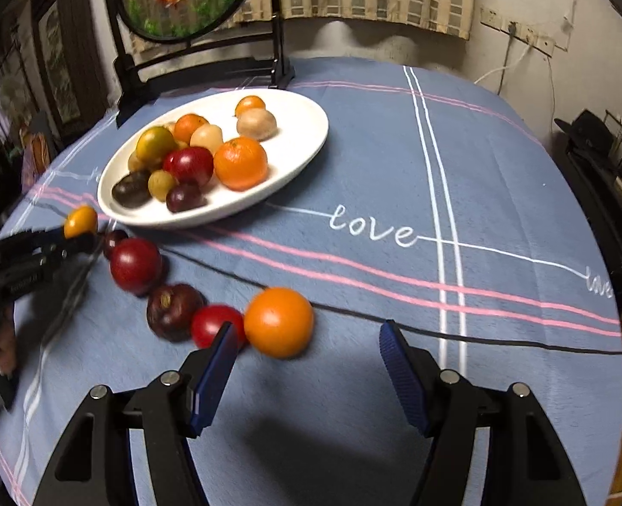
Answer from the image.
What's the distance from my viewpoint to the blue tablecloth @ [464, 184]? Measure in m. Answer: 0.209
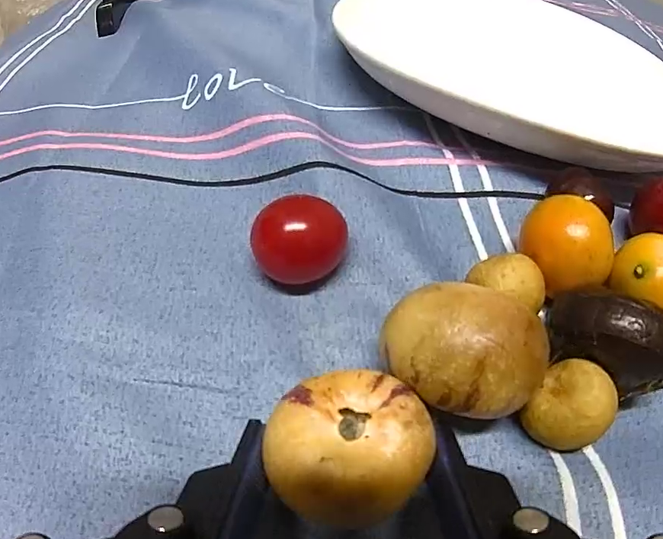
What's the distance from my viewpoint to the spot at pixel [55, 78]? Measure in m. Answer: 0.272
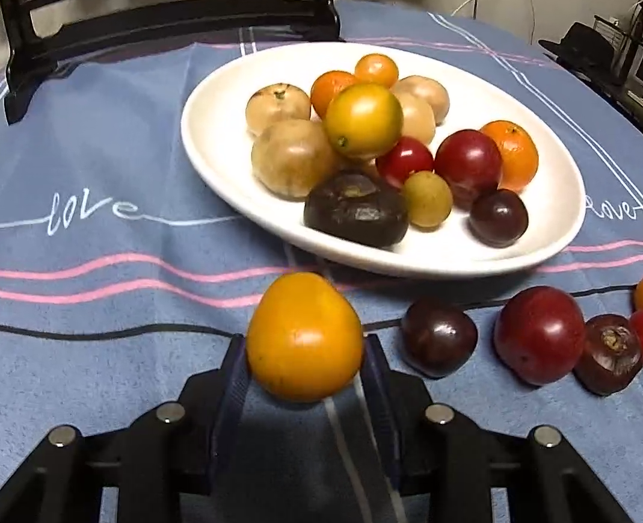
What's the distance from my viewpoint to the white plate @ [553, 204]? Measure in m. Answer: 0.192
